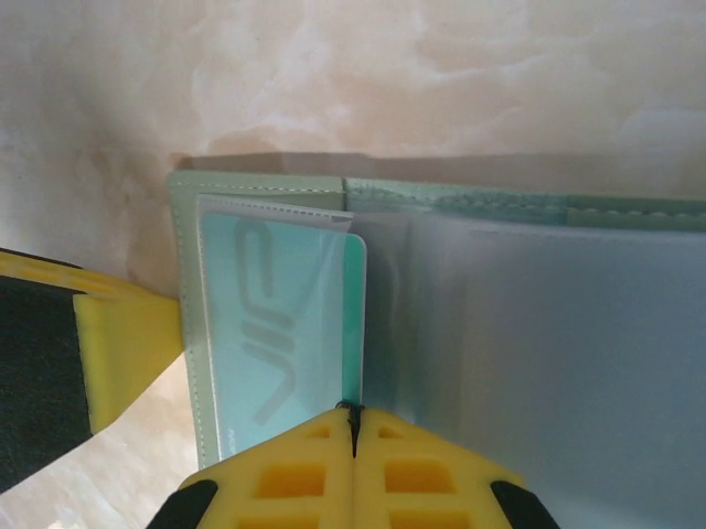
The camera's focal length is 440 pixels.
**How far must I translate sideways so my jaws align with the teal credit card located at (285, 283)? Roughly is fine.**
left: 18 mm

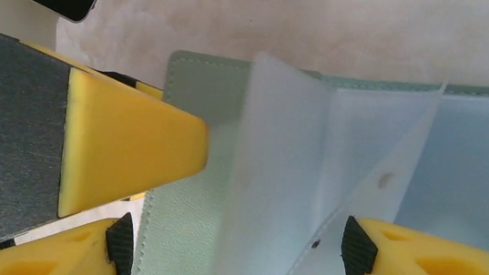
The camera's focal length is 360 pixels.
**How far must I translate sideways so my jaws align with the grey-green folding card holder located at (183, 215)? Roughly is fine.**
left: 19 mm

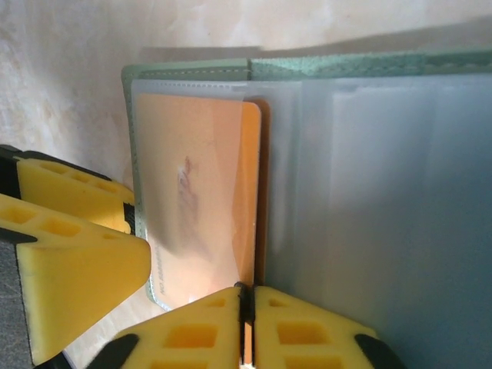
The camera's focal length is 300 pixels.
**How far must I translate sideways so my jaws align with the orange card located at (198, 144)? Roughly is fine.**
left: 15 mm

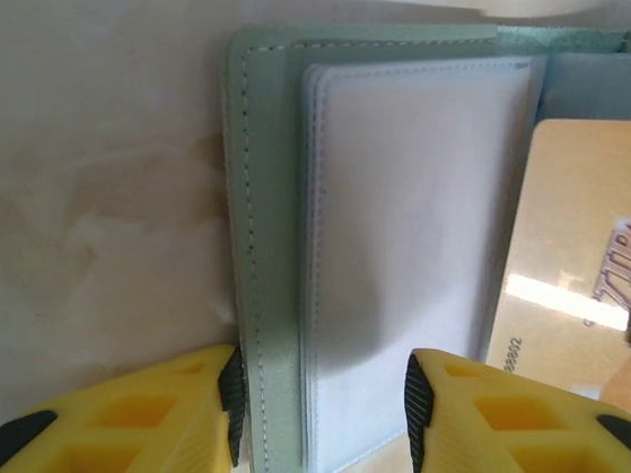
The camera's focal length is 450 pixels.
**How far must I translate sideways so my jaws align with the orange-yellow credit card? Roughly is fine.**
right: 65 mm

